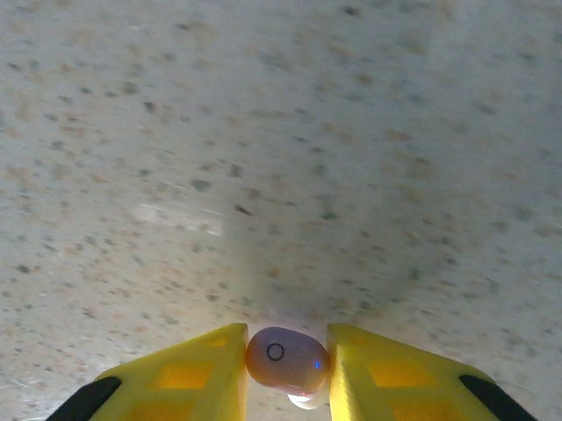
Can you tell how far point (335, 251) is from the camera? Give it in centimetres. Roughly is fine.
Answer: About 9 centimetres
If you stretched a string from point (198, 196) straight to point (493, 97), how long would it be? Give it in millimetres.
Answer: About 67 millimetres
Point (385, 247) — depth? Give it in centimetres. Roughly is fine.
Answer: About 8 centimetres
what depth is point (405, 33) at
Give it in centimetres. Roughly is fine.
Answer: About 6 centimetres
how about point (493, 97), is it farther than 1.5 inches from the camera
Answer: Yes
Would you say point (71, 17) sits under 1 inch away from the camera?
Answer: No
